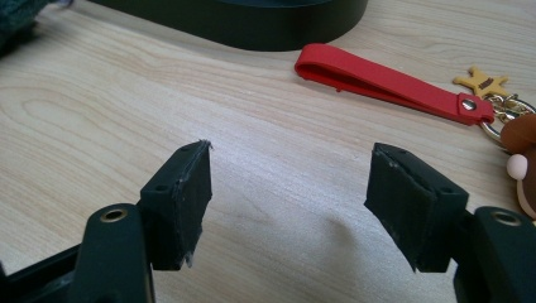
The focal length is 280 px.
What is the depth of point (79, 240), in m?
0.11
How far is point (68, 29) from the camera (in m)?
0.19
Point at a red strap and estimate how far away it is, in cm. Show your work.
Position in the image: (328, 66)
Edge pixels: (299, 56), (491, 122)
Size in the image = √((491 − 299)² + (122 − 56)²) = 203 px
Real size ≈ 10.8 cm
Depth = focal length × real size / size in the image = 280 × 10.8 / 203 = 14.9 cm
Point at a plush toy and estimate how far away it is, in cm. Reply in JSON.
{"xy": [518, 133], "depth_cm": 12.4}
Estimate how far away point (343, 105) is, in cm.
15.4
